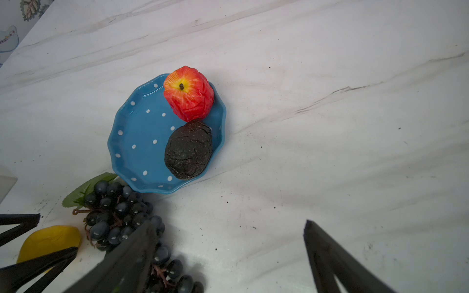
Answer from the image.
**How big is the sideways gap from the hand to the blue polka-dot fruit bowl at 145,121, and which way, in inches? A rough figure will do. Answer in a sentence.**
The off-center distance of the blue polka-dot fruit bowl at 145,121 from the gripper centerline is 6 in left.

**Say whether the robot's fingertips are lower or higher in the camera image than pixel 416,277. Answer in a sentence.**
In the camera image, the robot's fingertips appear higher than pixel 416,277.

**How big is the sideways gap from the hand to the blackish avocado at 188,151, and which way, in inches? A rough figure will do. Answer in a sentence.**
The off-center distance of the blackish avocado at 188,151 from the gripper centerline is 2 in left.

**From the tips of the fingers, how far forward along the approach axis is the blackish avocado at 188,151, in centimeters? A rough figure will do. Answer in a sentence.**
The remaining forward travel before the fingers are even with the blackish avocado at 188,151 is 11 cm.

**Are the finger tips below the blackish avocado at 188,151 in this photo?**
Yes.

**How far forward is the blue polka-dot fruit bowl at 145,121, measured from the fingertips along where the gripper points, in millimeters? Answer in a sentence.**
Counting only the direction the gripper points, the blue polka-dot fruit bowl at 145,121 is ahead of the jaw tips by 207 mm.

